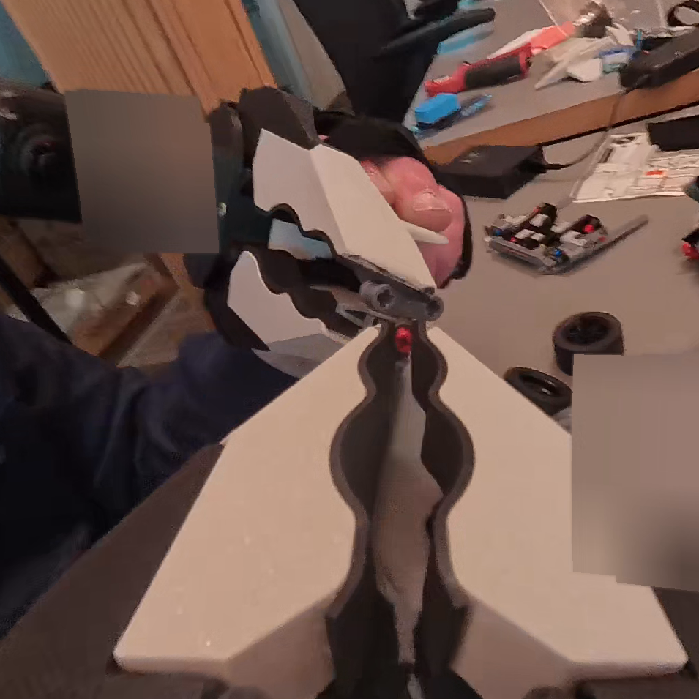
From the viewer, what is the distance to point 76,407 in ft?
1.420

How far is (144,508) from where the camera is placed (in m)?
0.084

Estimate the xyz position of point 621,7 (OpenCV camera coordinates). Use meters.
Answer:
(0.387, -0.474, 0.829)

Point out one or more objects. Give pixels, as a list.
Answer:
- small red pin [403,337]

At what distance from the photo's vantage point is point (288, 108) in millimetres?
203

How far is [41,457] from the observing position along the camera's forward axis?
401 mm

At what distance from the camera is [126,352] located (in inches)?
96.43

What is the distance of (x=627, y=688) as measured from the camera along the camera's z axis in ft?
0.186

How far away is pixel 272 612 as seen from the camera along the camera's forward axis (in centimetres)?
6.7

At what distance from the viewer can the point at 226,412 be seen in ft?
1.303

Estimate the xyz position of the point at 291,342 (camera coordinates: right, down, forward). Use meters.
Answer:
(-0.017, -0.001, 0.190)
